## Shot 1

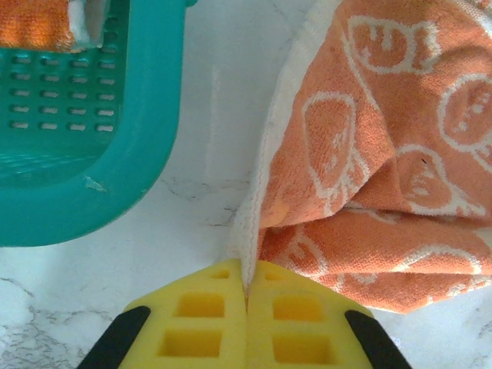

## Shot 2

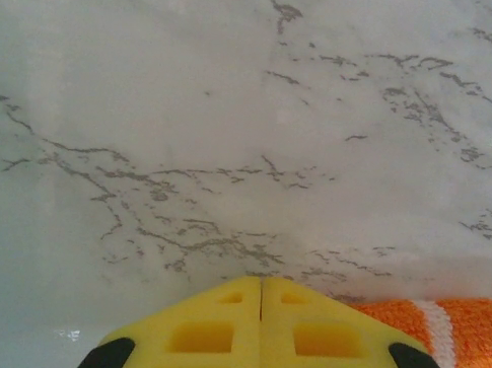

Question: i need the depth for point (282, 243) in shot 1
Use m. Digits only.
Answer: 0.166

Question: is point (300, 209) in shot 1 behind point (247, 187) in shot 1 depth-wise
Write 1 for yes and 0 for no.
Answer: 0

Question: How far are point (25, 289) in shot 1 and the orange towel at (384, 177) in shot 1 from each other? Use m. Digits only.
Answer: 0.215

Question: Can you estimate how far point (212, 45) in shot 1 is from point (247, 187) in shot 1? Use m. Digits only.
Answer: 0.089

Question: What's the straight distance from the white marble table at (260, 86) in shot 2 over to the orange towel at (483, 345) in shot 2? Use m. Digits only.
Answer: 0.083

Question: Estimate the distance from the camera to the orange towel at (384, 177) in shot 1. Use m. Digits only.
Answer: 0.180

